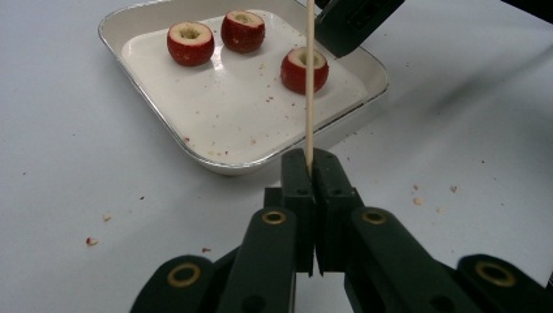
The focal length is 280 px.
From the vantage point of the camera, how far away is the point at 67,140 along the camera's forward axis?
0.142m

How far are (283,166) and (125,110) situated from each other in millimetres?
116

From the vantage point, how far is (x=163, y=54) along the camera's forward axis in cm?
19.0

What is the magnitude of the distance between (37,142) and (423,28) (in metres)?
0.332

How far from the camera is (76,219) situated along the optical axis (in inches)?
4.74

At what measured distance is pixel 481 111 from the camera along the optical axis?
219 mm

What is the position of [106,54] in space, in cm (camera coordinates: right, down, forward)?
(-11.2, -6.8, 18.5)

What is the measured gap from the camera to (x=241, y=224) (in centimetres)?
13.2

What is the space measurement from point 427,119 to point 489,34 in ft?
0.639

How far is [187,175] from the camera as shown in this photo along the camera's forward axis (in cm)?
14.2

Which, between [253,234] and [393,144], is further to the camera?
[393,144]

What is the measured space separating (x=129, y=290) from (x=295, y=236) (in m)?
0.083

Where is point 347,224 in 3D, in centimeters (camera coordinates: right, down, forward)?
(1.8, 1.7, 7.1)

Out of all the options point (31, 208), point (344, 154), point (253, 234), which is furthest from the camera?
point (344, 154)

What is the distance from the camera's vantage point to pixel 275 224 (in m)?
0.067

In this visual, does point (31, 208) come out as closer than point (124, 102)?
Yes

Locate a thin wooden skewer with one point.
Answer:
(309,78)

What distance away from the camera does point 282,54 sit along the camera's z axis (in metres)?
0.212
